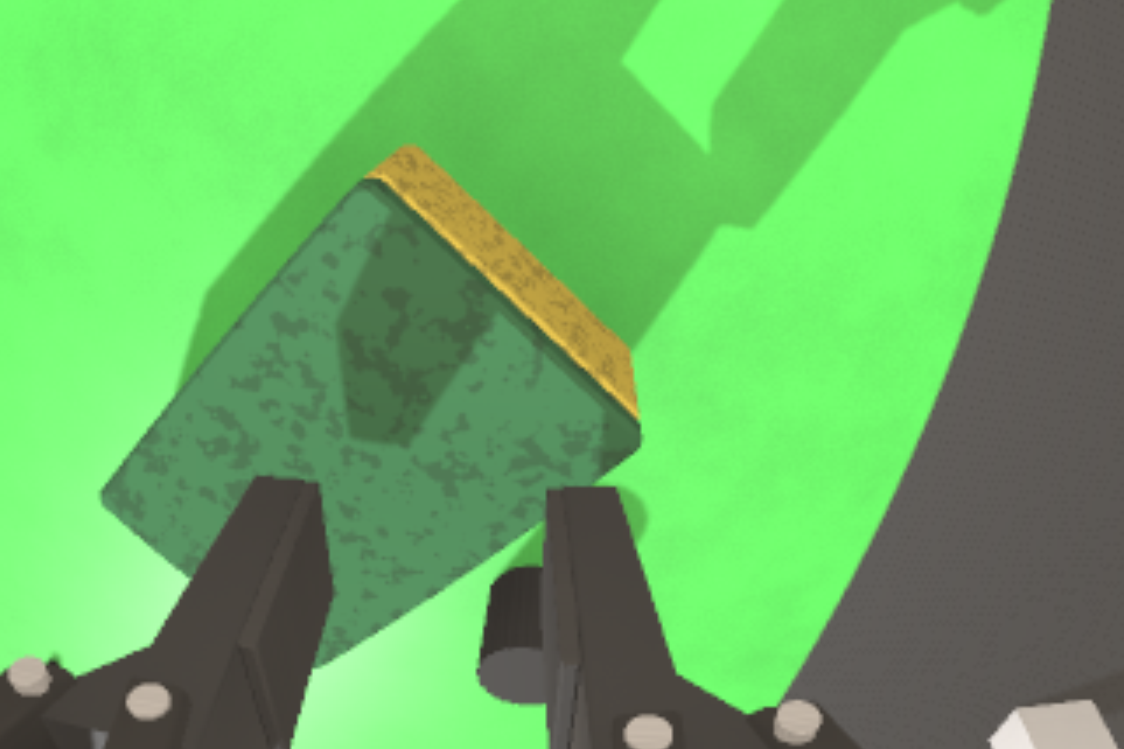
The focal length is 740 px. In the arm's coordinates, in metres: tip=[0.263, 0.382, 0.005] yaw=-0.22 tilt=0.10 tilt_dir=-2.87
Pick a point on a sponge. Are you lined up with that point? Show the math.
Sponge: at (390, 400)
Spot straight below the gripper: (450, 484)
Error right in the picture ≈ -0.009 m
Error up in the picture ≈ 0.016 m
Picture right, in the arm's axes = (cos(yaw), sin(yaw)) = (cos(-0.22), sin(-0.22)) = (0.976, -0.218)
Picture up, in the arm's axes = (-sin(yaw), cos(yaw)) = (0.218, 0.976)
Move = error right × picture right + error up × picture up = -0.009 × (0.976, -0.218) + 0.016 × (0.218, 0.976) = (-0.005, 0.018) m
Goal = tip + move = (0.263, 0.382) + (-0.005, 0.018) = (0.258, 0.400) m
Length of the move = √((-0.005)² + 0.018²) = 0.019 m
Lined up (within 0.02 m)? 0.019 < 0.02, so yes
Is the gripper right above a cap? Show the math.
Cap: at (512, 638)
Spot straight below the gripper: (450, 484)
Error right in the picture ≈ 0.011 m
Error up in the picture ≈ -0.050 m
Picture right, in the arm's axes = (cos(yaw), sin(yaw)) = (cos(-0.22), sin(-0.22)) = (0.976, -0.218)
Picture up, in the arm's axes = (-sin(yaw), cos(yaw)) = (0.218, 0.976)
Move = error right × picture right + error up × picture up = 0.011 × (0.976, -0.218) + (-0.050) × (0.218, 0.976) = (0.000, -0.051) m
Goal = tip + move = (0.263, 0.382) + (0.000, -0.051) = (0.263, 0.331) m
Length of the move = √(0.000² + (-0.051)²) = 0.051 m
Lined up (within 0.02 m)? 0.051 ≥ 0.02, so no
